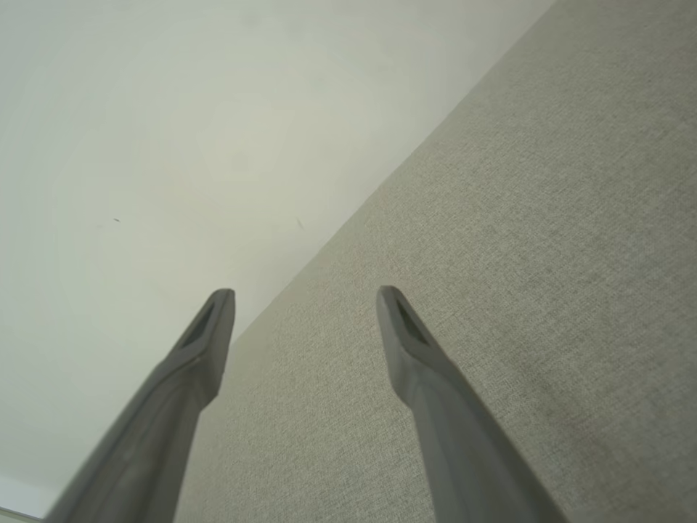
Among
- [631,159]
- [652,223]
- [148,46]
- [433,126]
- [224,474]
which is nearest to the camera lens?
[652,223]

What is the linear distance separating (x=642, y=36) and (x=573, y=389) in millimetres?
246

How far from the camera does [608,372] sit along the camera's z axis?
151 millimetres

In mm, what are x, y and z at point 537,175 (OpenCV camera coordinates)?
(121, -55, 243)

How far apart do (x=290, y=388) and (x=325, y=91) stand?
1.442 ft

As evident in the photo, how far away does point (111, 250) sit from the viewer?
0.624 metres

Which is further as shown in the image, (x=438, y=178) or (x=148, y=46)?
(x=148, y=46)

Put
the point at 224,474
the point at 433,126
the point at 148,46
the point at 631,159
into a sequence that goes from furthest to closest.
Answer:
the point at 433,126 > the point at 148,46 > the point at 224,474 > the point at 631,159

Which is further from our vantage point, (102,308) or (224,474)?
(102,308)

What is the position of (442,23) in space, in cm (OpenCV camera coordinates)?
(13.1, -33.2, 53.0)

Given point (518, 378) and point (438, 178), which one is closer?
point (518, 378)

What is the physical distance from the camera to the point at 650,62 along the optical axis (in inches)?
9.07

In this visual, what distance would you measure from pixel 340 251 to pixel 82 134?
460mm

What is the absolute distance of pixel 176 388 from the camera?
73 mm

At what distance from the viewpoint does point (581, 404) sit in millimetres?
150

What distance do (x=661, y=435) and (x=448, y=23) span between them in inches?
22.22

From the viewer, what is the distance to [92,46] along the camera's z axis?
0.480 m

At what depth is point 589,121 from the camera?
23.9cm

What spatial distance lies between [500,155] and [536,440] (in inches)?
8.13

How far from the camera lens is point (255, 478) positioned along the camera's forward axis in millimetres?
271

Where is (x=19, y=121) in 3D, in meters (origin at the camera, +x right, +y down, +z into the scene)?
(-0.498, -0.215, 0.506)

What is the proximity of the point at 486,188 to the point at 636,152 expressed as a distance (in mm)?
90

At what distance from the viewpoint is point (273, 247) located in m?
0.658
